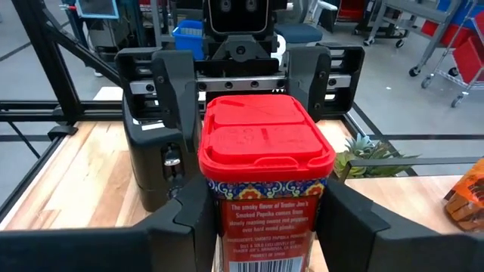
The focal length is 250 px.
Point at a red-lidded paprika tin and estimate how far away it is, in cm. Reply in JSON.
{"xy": [266, 152], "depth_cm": 7.7}
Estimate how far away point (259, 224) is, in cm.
8.5
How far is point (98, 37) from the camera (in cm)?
227.1
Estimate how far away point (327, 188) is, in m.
0.086
